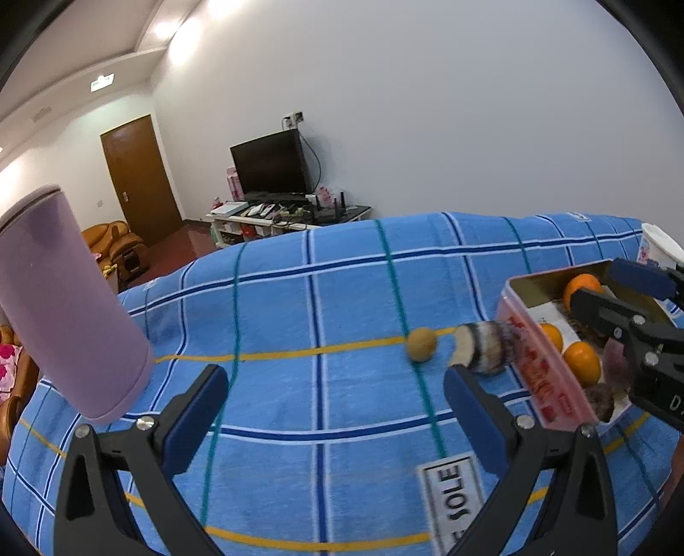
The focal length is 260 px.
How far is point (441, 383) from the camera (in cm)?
17.8
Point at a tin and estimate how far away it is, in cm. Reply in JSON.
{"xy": [539, 377], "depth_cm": 13.8}
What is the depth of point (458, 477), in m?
0.117
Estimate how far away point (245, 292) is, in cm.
25.4
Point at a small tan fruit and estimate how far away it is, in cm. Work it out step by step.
Location: (422, 344)
Endpoints: (421, 327), (421, 363)
Apparent size = 363 − 327 = 36 px
Real size ≈ 2.8 cm
Distance = focal length × real size / apparent size = 260 × 2.8 / 36 = 20.2 cm
